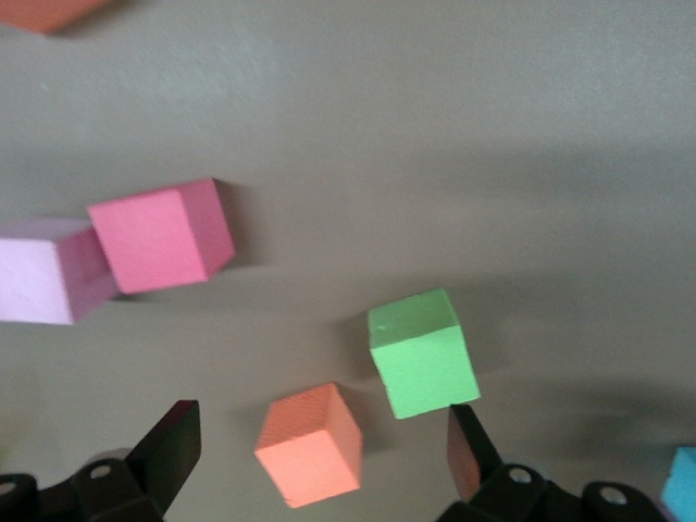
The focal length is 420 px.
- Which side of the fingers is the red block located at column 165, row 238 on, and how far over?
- That's 10.5 cm to the left.
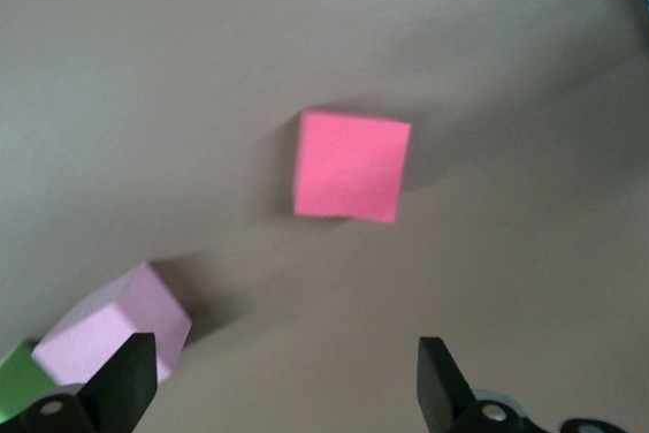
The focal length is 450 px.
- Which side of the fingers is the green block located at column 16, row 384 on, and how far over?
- That's 19.3 cm to the left.
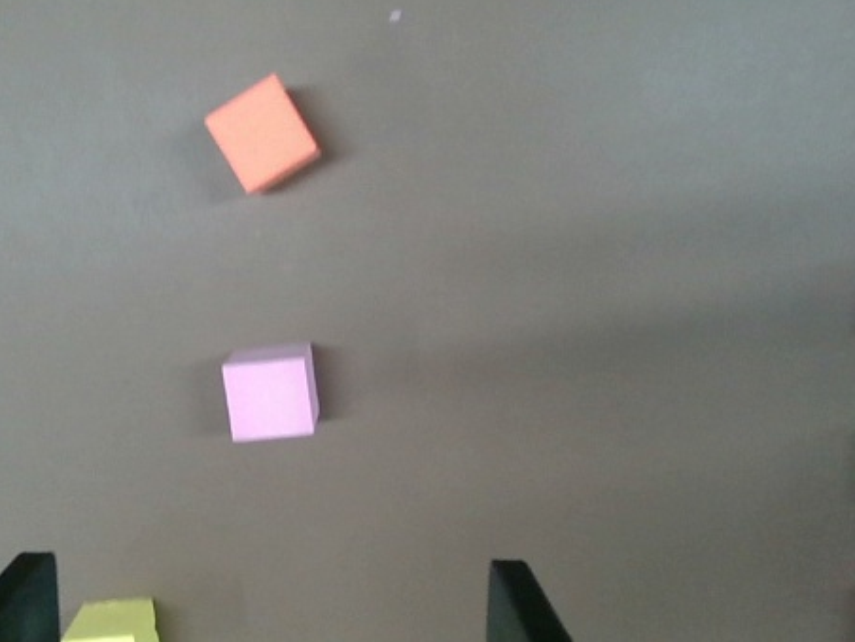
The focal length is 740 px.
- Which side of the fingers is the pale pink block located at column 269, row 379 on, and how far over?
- That's 2.8 cm to the left.
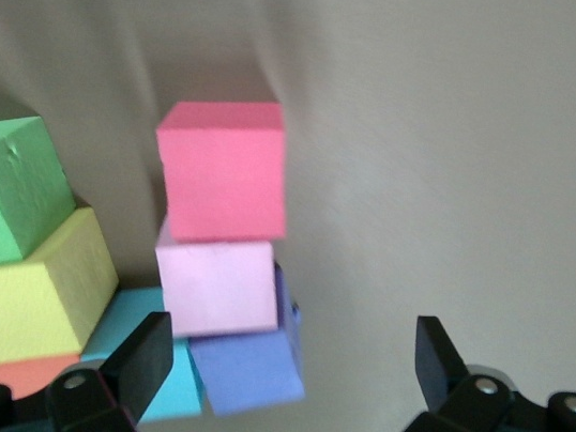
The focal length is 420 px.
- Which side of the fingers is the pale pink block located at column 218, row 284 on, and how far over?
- That's 4.4 cm to the left.
